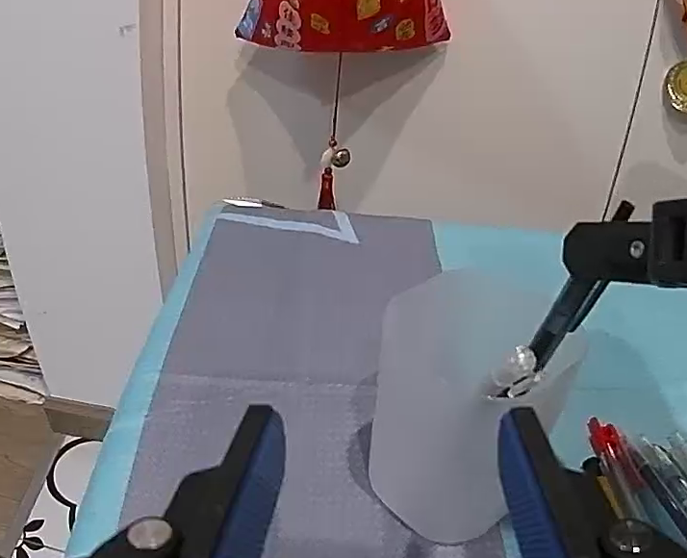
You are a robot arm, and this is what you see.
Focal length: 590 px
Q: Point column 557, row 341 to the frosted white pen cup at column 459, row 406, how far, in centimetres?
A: About 4 centimetres.
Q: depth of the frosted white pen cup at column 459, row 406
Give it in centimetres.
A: About 19 centimetres.
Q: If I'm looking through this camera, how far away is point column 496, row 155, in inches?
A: About 26 inches.
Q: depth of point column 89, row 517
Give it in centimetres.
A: About 23 centimetres.
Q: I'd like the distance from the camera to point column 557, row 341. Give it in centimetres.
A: About 19 centimetres.
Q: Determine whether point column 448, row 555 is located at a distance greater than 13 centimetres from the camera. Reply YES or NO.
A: YES.
